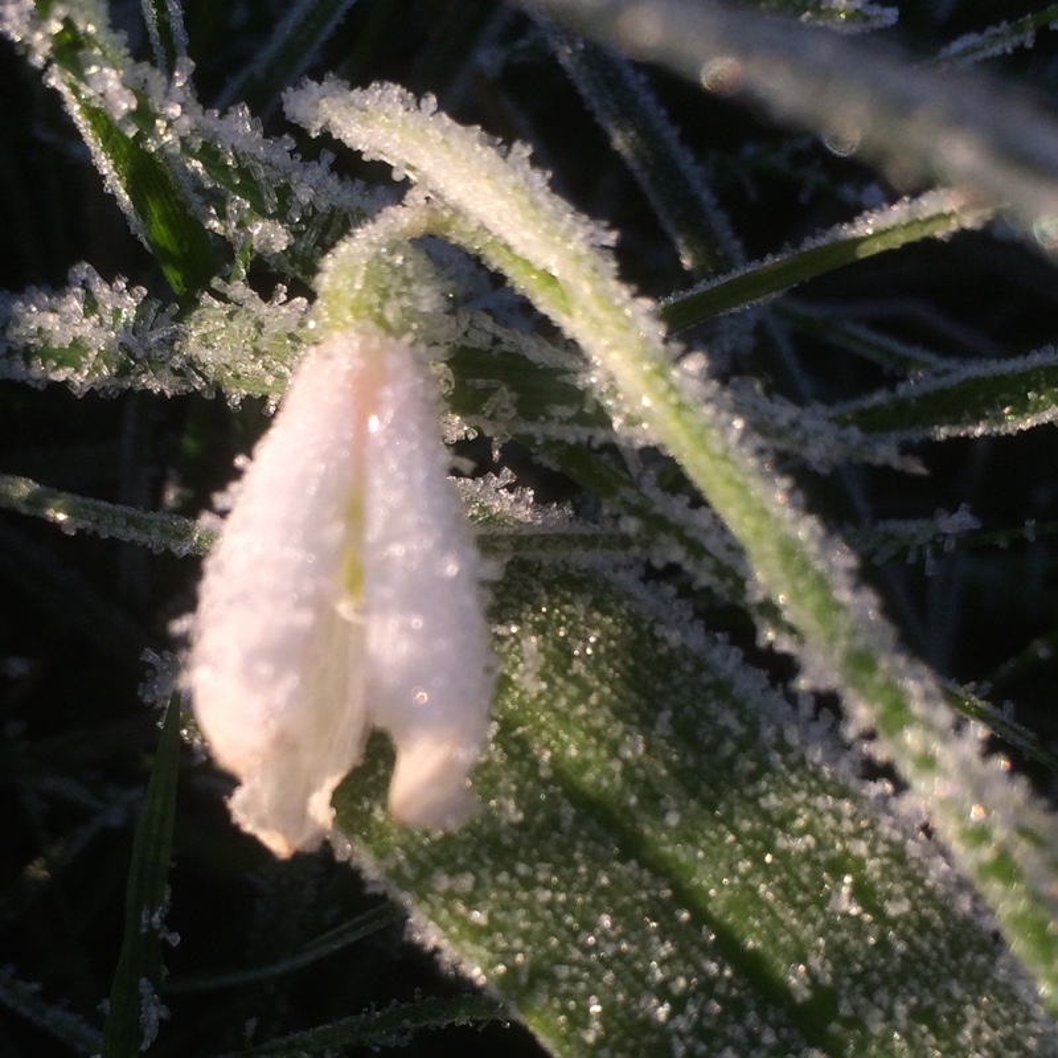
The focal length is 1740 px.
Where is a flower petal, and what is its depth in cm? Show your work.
Position in the image: (288, 610)
Endpoints: (265, 840), (324, 344)
Size in the image = √((324 - 265)² + (840 - 344)²) = 499 px
True size ≈ 1.8 cm
Distance = focal length · true size / size in the image = 1740 · 1.8 / 499 = 6.3 cm
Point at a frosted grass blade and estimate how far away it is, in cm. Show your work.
Position in the image: (821, 255)
Endpoints: (660, 316), (985, 210)
Size in the image = √((985 - 660)² + (316 - 210)²) = 342 px
True size ≈ 1.6 cm
Distance = focal length · true size / size in the image = 1740 · 1.6 / 342 = 8.1 cm
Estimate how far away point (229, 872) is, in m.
0.095
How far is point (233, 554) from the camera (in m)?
0.063
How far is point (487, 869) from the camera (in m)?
0.072
